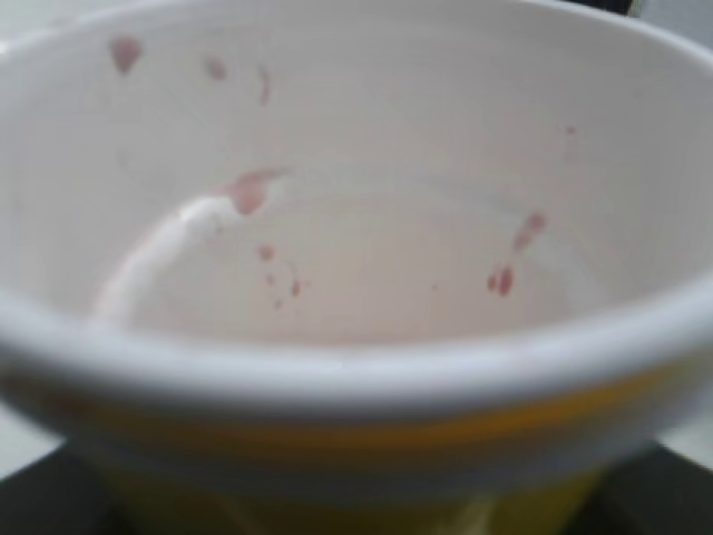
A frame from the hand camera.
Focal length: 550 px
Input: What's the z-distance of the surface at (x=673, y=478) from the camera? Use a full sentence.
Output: The distance between the camera and the surface at (x=673, y=478) comes out to 6.5 centimeters.
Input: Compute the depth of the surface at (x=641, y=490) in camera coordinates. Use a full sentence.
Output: Seen from the camera, the surface at (x=641, y=490) lies at a depth of 6.2 centimeters.
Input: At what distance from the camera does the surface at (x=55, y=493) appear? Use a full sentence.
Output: The distance between the camera and the surface at (x=55, y=493) comes out to 6.1 centimeters.
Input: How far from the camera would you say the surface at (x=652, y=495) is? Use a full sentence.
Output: The camera is separated from the surface at (x=652, y=495) by 6.1 centimeters.
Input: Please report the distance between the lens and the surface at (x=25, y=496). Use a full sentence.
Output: The photo places the surface at (x=25, y=496) at a depth of 6.1 centimeters.
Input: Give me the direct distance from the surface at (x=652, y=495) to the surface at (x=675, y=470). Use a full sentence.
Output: The real-world distance between the surface at (x=652, y=495) and the surface at (x=675, y=470) is approximately 1.0 centimeters.
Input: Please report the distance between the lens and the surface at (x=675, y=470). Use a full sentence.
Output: Seen from the camera, the surface at (x=675, y=470) lies at a depth of 6.8 centimeters.
